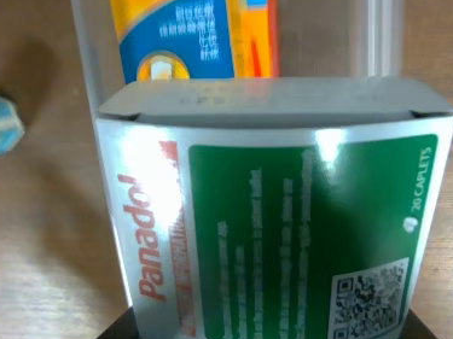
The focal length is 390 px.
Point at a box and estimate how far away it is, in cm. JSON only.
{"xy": [273, 175], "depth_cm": 5.6}
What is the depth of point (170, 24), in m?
0.177
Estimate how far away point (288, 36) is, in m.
0.254
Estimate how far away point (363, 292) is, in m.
0.065
